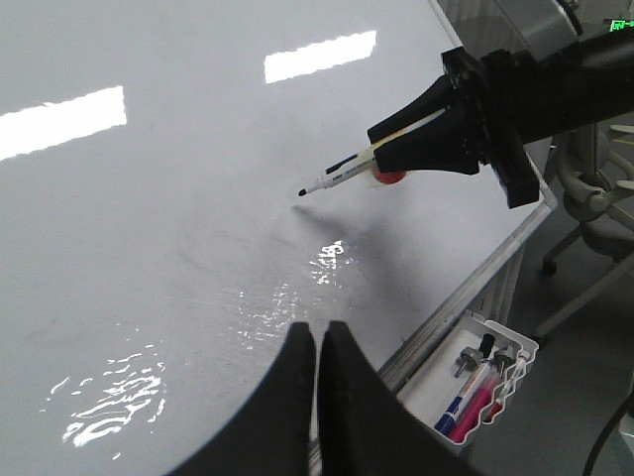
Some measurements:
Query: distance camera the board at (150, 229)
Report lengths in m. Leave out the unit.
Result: 0.32
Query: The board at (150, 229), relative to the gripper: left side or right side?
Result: left
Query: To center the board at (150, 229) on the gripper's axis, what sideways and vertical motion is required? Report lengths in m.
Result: left 0.11, down 0.05
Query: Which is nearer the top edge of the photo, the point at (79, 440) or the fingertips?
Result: the fingertips
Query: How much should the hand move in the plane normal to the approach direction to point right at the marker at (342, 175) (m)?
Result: right 0.02, down 0.03
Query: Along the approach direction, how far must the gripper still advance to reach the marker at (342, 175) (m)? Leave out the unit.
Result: 0.27
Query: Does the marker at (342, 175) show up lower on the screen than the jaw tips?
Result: no
